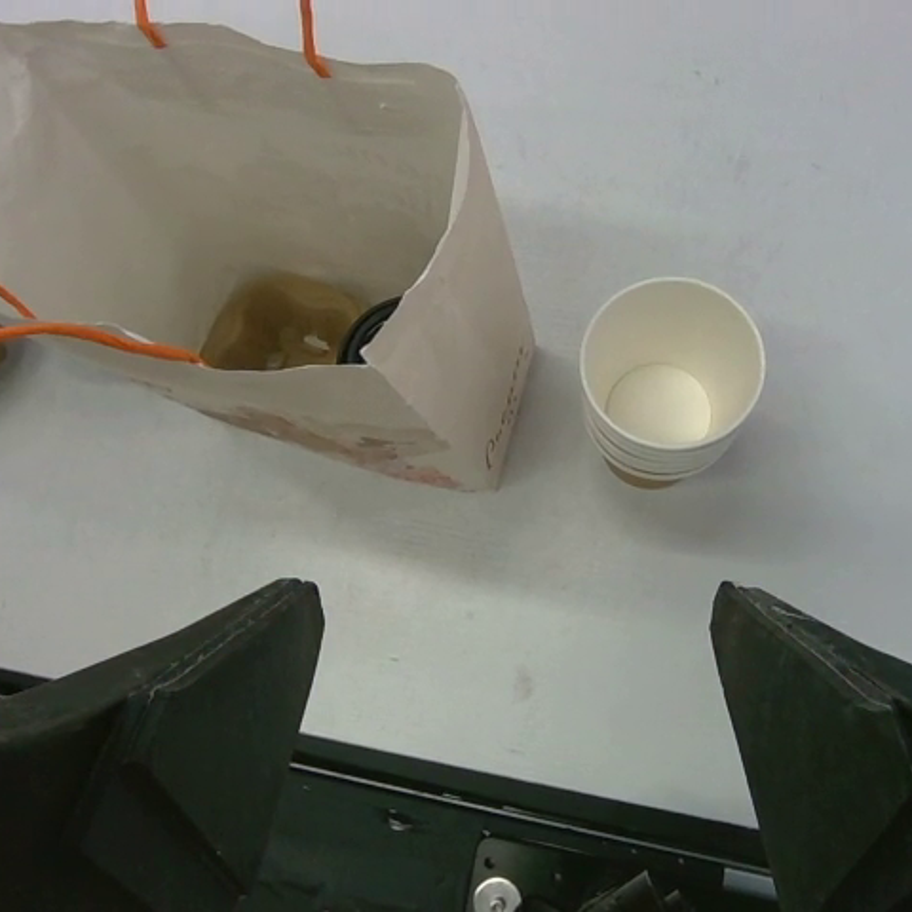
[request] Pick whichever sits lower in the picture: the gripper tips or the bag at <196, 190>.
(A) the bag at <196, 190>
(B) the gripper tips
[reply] B
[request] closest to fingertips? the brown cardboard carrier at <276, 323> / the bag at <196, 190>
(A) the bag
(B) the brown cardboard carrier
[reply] A
